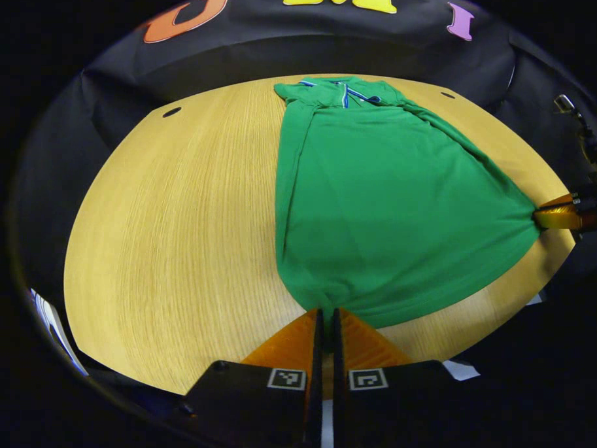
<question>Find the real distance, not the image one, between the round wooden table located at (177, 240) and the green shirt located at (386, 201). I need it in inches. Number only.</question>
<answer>8.1</answer>
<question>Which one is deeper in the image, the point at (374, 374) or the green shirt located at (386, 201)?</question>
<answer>green shirt located at (386, 201)</answer>
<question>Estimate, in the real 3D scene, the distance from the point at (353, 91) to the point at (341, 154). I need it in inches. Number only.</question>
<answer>9.8</answer>
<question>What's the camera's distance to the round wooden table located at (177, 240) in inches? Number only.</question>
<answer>7.2</answer>
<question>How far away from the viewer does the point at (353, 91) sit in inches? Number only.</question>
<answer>13.1</answer>
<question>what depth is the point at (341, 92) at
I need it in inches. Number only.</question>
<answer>13.2</answer>
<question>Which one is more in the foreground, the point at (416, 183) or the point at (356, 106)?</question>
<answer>point at (416, 183)</answer>
